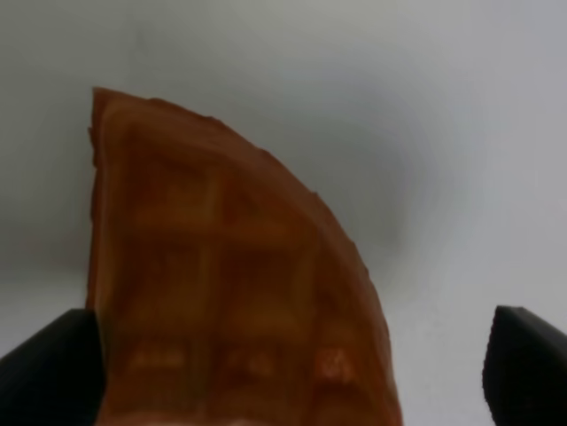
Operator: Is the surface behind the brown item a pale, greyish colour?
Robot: yes, it's pale grey
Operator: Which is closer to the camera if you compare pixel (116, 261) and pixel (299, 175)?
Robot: Pixel (116, 261)
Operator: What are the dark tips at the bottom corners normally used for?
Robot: gripping and picking things up
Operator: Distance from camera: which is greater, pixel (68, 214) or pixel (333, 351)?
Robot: Pixel (68, 214)
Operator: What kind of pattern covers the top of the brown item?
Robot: a grid of squares
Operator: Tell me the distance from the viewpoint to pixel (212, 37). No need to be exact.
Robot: 15 cm
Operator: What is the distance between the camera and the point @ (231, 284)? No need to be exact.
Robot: 12 cm
